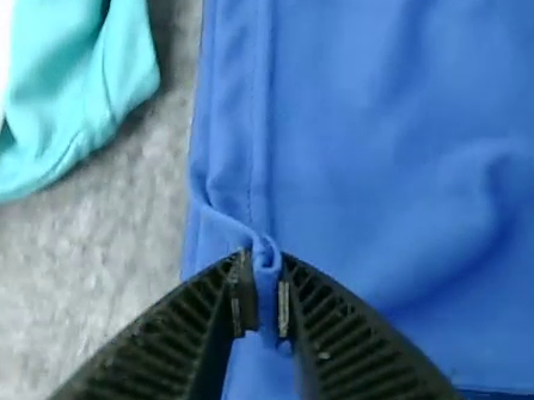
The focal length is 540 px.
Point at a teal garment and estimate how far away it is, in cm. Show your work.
Position in the image: (85, 65)
Edge pixels: (12, 51), (159, 78)
Apparent span = sqrt((159 - 12)^2 + (78 - 51)^2) = 149 px
True span ≈ 4.4 cm
Depth = focal length * true span / apparent span = 540 * 4.4 / 149 = 15.9 cm
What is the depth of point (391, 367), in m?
0.089
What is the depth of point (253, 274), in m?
0.122
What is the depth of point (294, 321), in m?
0.107
